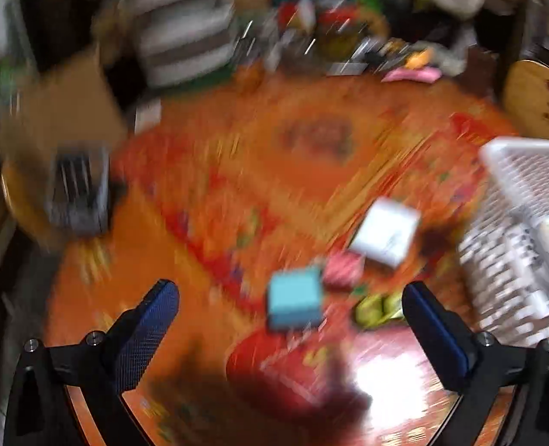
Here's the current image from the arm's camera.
### How far does the blue box at column 294, row 304 lie from the point of view of this shot?
20.2 cm.

### How far is the table at column 221, row 209 from me, looking through this camera?
31.8 cm.

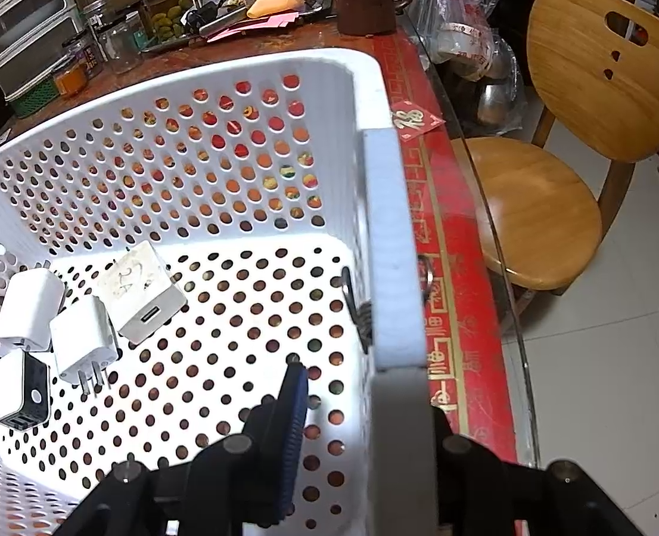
### How far does the wooden chair at column 576, row 132 lie from the point of view of this shot?
64.9 cm.

### How far is the spot at pixel column 256, row 203 from me, looking through this camera?
21.4 cm.

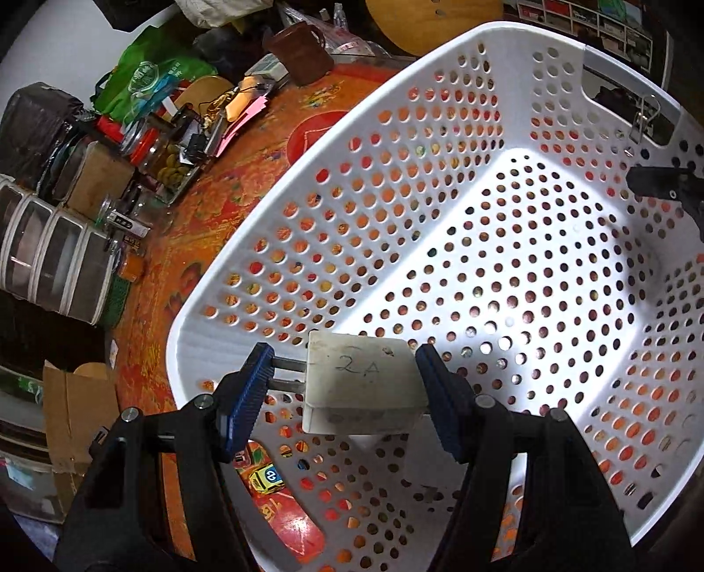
### How far does the spot at pixel column 473, row 103 lie from the point of view of this shot?
14.1 cm.

### How far is the toy car at column 266, row 477 from me, looking through this camera?
18.0 cm.

